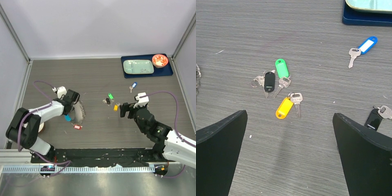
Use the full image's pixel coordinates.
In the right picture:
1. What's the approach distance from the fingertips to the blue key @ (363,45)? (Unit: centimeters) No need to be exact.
I'd say 22 centimeters.
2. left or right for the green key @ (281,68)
Left.
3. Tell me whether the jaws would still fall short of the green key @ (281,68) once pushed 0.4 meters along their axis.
No.
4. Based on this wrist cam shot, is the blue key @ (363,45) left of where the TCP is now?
No.
